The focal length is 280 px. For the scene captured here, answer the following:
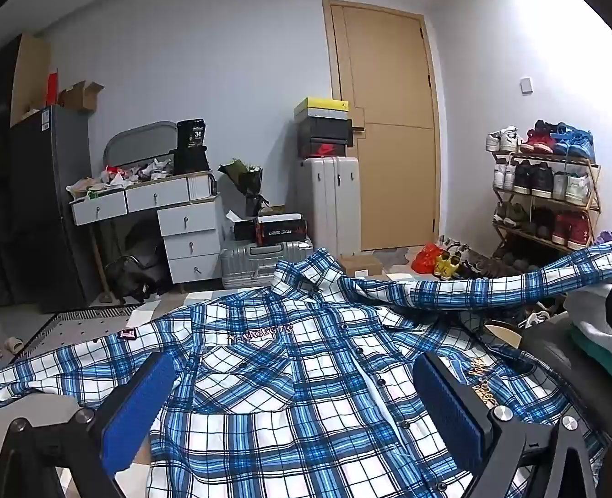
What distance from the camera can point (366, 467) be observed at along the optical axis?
21.7 cm

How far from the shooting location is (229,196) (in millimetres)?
1790

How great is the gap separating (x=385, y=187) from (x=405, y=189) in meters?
0.182

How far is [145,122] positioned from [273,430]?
1.987 meters

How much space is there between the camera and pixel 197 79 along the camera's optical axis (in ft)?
5.117

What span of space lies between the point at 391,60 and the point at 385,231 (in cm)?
140.6

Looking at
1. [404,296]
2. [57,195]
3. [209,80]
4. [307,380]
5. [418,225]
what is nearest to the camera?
[307,380]

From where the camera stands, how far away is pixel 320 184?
4.856 feet

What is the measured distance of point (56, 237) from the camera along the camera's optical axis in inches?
47.45

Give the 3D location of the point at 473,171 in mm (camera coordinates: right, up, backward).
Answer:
(1256, 608, -1796)

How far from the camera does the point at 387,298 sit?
0.514 m

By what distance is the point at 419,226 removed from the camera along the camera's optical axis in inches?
88.91

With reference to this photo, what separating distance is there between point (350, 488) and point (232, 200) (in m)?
1.775

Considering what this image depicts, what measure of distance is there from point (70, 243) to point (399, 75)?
2572 mm

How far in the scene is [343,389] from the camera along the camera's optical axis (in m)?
0.331

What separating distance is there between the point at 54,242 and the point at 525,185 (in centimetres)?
261.0

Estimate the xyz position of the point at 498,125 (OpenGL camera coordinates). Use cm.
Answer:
(128.8, 85.7, -143.3)

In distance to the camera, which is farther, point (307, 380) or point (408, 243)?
point (408, 243)

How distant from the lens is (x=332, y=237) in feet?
5.181

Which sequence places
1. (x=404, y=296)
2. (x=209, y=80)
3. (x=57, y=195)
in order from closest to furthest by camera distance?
(x=404, y=296) < (x=57, y=195) < (x=209, y=80)

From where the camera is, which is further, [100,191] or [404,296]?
[100,191]

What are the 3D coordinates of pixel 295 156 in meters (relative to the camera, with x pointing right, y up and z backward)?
(-0.067, 0.637, -1.872)

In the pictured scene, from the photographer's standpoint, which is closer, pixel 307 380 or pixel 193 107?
pixel 307 380
